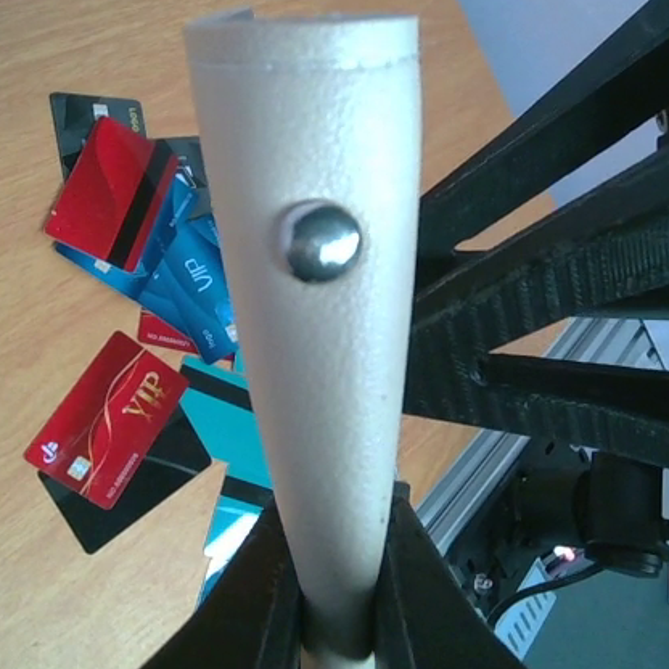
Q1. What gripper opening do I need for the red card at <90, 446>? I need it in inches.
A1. About 2.1 inches.

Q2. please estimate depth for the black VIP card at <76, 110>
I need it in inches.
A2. 14.6 inches from the camera.

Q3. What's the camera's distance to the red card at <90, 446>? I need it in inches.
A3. 13.4 inches or so.

